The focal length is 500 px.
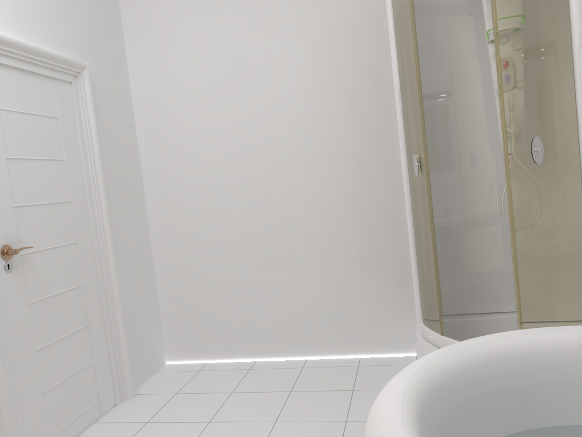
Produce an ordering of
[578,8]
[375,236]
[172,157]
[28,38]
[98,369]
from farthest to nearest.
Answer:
[172,157]
[375,236]
[98,369]
[28,38]
[578,8]

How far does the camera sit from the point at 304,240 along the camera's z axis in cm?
309

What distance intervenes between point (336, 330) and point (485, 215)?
1.11m

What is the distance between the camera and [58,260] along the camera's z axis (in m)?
2.43

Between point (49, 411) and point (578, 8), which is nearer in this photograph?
point (578, 8)

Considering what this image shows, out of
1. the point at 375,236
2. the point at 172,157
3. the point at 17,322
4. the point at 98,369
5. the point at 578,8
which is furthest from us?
the point at 172,157

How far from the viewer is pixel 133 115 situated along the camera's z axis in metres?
3.24

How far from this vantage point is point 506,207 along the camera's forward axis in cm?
281

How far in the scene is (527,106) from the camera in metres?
1.94

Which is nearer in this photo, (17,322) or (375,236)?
(17,322)

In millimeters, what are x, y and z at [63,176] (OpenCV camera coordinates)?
(-1136, -208, 2516)

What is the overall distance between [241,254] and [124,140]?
101 centimetres

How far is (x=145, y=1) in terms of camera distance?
3.17 meters

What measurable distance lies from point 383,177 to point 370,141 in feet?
0.73

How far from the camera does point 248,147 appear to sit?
3.12m

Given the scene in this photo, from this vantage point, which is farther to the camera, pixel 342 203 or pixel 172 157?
pixel 172 157

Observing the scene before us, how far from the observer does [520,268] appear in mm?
2023

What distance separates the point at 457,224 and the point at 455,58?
924mm

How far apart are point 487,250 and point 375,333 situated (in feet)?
2.68

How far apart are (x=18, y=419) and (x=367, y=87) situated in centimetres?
239

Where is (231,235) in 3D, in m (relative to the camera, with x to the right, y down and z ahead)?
(-0.38, 0.11, 3.19)

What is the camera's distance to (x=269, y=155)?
3.09 meters

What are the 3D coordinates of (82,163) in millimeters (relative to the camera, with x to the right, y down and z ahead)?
(-1106, -293, 2669)
